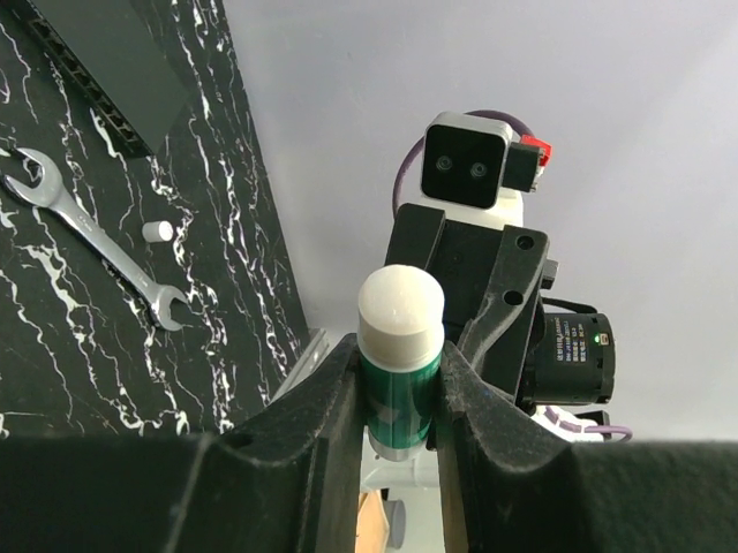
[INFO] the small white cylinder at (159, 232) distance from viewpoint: 514 mm
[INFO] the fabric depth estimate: not found
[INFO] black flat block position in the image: (118, 68)
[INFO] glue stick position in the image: (400, 386)
